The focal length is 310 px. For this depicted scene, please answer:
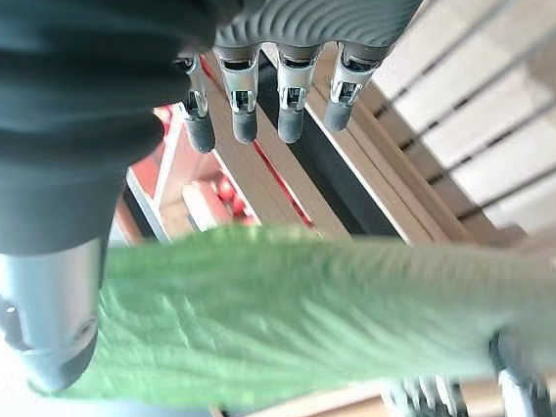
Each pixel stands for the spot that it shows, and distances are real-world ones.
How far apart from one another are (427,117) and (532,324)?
0.476 meters

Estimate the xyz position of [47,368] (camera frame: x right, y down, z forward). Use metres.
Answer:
(-0.053, 0.037, 0.070)

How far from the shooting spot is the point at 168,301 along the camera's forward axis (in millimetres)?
103

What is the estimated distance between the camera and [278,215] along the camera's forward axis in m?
0.468

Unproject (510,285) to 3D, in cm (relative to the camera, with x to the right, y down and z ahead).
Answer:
(11.5, 3.8, 15.5)

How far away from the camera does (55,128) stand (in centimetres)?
4.6

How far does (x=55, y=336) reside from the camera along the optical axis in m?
0.066

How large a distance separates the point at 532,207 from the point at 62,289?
1.992 feet

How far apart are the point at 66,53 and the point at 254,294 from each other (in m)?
0.087

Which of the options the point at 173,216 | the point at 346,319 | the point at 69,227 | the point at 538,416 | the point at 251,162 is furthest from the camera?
the point at 173,216

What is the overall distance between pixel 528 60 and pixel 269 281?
55.2cm

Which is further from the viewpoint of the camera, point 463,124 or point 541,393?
point 463,124

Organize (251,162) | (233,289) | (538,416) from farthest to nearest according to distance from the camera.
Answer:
(251,162) → (538,416) → (233,289)

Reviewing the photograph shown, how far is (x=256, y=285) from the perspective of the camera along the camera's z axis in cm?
10.9

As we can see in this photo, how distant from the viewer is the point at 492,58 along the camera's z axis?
0.481 metres

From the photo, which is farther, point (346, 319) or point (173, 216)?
point (173, 216)

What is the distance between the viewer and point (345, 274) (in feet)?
0.412

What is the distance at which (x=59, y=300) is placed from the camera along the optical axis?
0.207ft

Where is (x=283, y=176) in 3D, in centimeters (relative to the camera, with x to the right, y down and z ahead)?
(1.0, -5.2, 51.0)

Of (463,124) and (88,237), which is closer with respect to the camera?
(88,237)

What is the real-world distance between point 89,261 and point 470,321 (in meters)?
0.166

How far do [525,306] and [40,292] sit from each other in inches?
7.79

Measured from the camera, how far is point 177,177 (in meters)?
0.691
